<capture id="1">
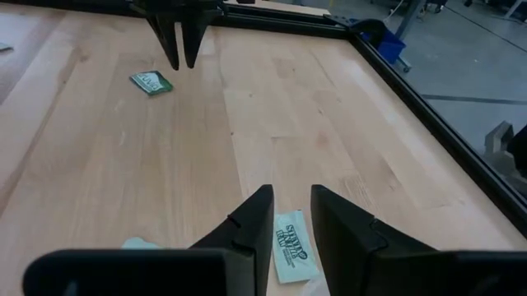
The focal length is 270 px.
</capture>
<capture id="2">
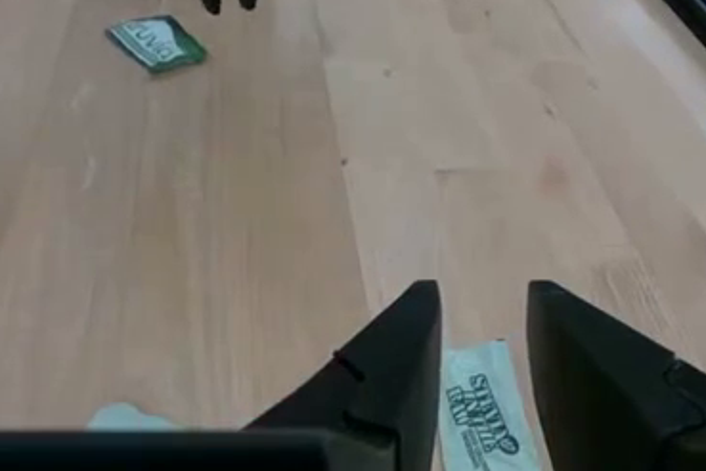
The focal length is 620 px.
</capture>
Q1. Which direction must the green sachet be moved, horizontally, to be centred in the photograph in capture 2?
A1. right

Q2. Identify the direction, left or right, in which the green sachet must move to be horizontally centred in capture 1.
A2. right

